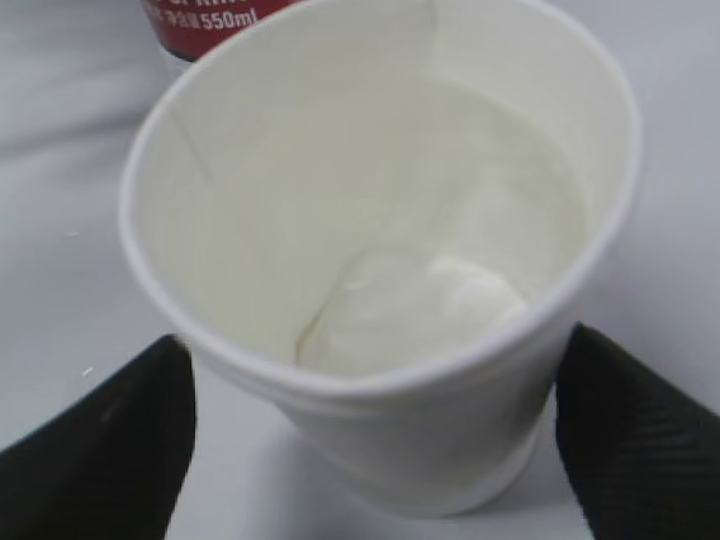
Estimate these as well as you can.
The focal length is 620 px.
1. Find the distance between pixel [62, 290] and the camera. Give it in millimetres. Answer in a sentence.
The estimated depth of pixel [62, 290] from the camera is 196 mm.
2. Ranking the cup at [391, 260] and pixel [160, 190] by distance from the camera, which comes out farther? Answer in a sentence.
Of the two, the cup at [391, 260] and pixel [160, 190], the farther is the cup at [391, 260].
3. Quick sanity check: pixel [117, 451] more than 47 mm out from the camera?
Yes.
4. Is the distance from the camera to pixel [631, 397] smaller than the distance from the camera to pixel [691, 18]?
Yes.
